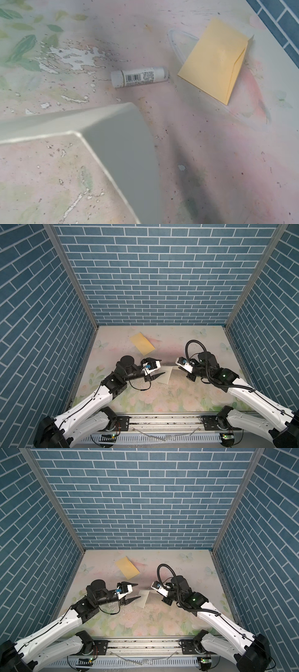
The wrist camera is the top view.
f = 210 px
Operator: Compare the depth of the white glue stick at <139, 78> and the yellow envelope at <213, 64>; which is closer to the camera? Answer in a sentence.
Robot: In the depth comparison of the white glue stick at <139, 78> and the yellow envelope at <213, 64>, the closer one is the white glue stick.
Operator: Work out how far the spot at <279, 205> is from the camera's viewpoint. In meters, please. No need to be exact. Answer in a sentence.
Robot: The camera sees the spot at <279, 205> at a depth of 0.32 m.
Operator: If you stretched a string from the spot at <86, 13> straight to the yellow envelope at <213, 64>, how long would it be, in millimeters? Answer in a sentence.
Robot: The 3D distance between the spot at <86, 13> and the yellow envelope at <213, 64> comes to 273 mm.
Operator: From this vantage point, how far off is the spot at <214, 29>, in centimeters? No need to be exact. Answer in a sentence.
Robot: The camera is separated from the spot at <214, 29> by 51 cm.
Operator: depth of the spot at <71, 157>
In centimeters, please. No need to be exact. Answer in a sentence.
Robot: In camera coordinates, the spot at <71, 157> has a depth of 29 cm.
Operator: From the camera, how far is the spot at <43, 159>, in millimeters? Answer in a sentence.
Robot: From the viewpoint of this photo, the spot at <43, 159> is 281 mm away.
